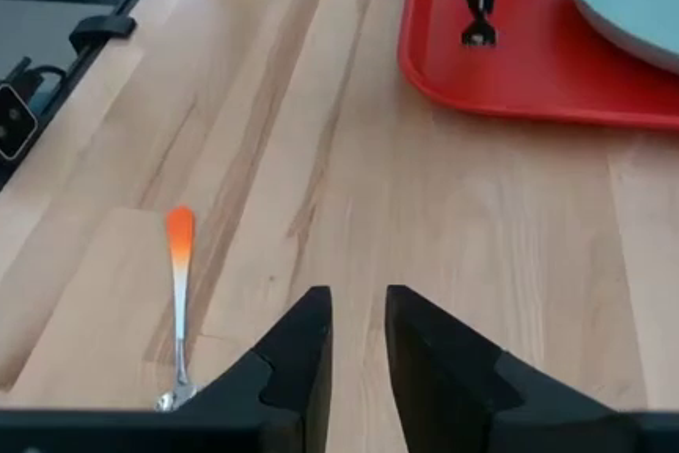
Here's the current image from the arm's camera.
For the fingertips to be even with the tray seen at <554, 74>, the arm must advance 30.3 centimeters.
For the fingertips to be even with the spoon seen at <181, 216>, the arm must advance 21.6 centimeters.
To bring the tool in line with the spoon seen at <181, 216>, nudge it left.
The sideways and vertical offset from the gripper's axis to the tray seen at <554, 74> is 17.7 centimeters right and 2.4 centimeters up.
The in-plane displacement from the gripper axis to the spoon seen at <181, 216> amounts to 9.2 centimeters left and 5.9 centimeters down.
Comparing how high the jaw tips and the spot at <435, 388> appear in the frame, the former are higher.
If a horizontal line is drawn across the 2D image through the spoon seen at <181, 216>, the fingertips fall below it.
